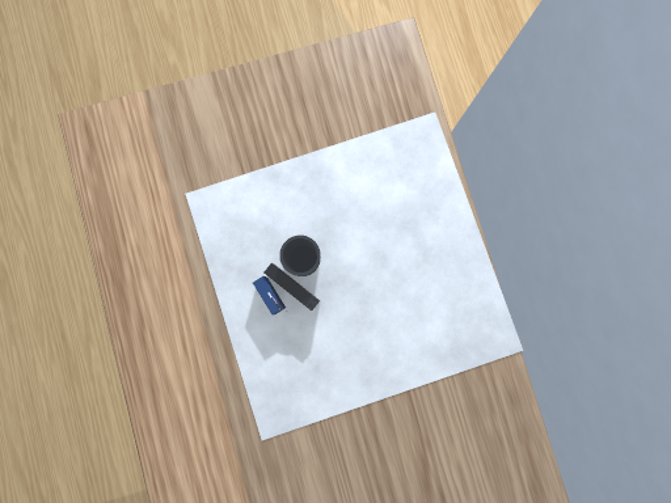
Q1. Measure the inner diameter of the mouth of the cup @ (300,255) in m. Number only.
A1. 0.046

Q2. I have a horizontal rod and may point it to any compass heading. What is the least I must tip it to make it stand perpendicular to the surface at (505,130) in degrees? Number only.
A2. 0

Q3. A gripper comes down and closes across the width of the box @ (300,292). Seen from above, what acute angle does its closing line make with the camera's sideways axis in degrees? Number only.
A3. 51

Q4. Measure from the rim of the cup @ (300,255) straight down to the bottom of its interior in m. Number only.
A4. 0.062

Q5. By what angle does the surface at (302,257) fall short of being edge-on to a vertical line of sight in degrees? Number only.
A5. 90

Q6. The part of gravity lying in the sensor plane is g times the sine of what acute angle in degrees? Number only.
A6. 6

